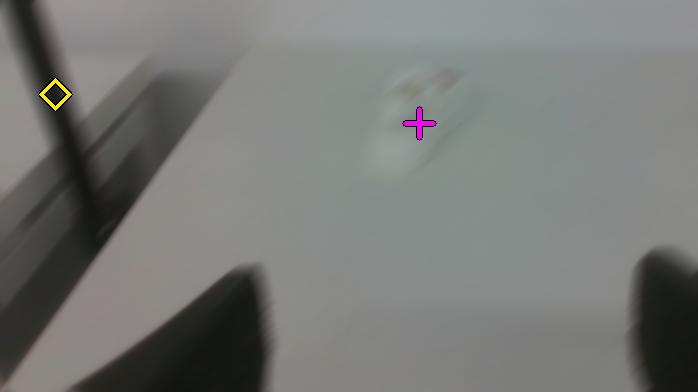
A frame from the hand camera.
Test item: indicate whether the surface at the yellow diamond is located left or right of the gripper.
left

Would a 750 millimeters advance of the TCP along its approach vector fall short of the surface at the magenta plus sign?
no

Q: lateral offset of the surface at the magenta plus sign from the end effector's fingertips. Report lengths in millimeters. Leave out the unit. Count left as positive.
+15

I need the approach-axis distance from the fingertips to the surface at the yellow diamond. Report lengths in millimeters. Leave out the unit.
318

